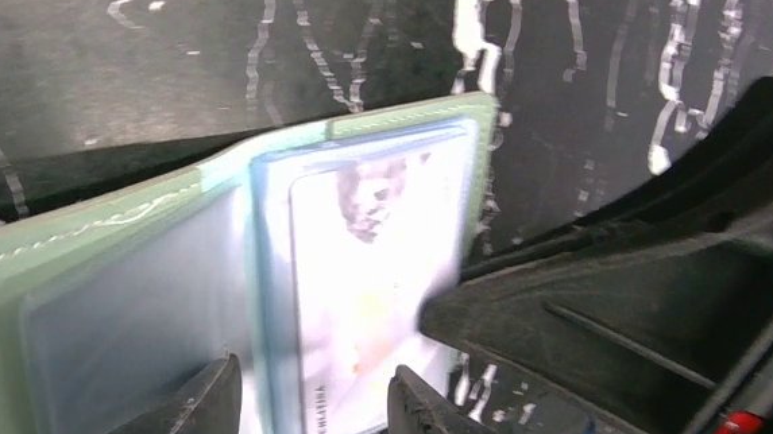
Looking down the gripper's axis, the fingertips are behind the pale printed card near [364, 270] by 3 cm.
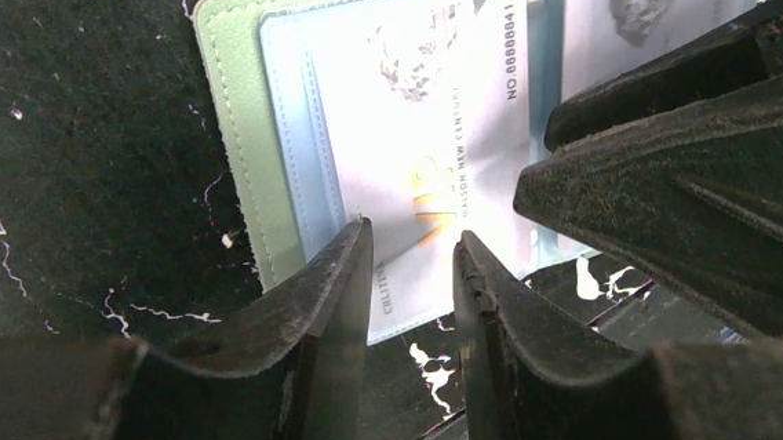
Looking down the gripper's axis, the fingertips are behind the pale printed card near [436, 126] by 2 cm.
